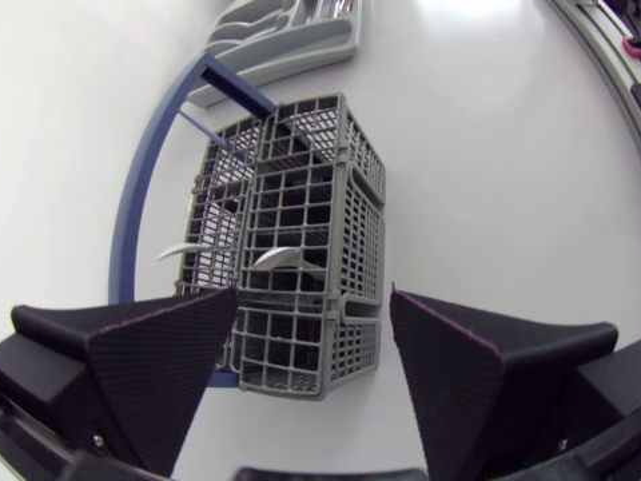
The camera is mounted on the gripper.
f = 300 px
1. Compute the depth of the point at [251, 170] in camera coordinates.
23.3cm
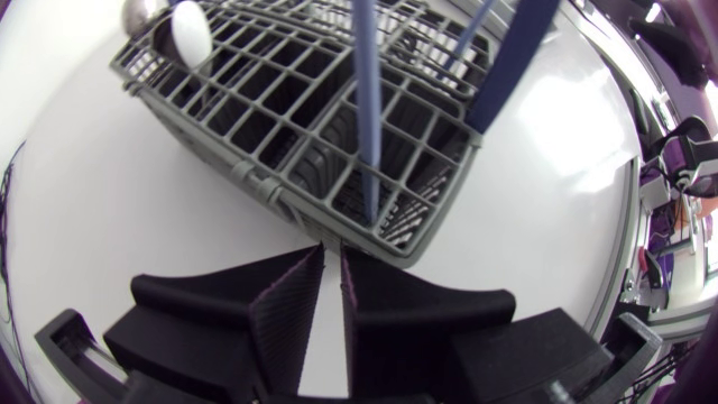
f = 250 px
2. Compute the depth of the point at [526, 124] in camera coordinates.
36.0cm
